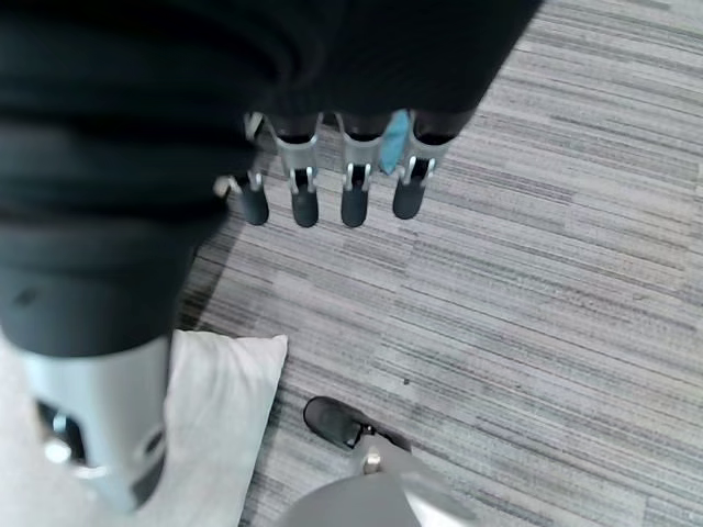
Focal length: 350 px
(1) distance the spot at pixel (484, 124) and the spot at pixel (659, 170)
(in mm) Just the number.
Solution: 307
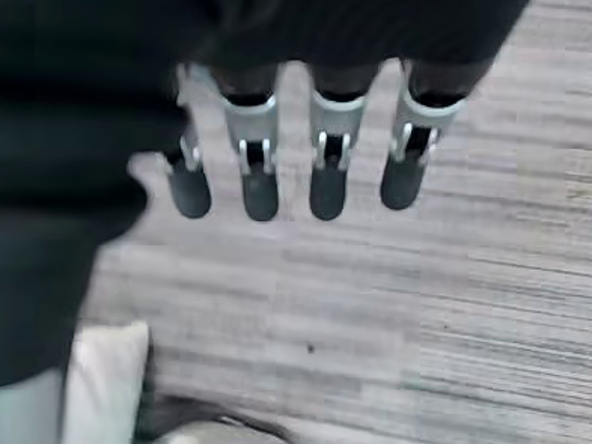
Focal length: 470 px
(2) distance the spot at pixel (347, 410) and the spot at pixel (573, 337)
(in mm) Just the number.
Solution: 272
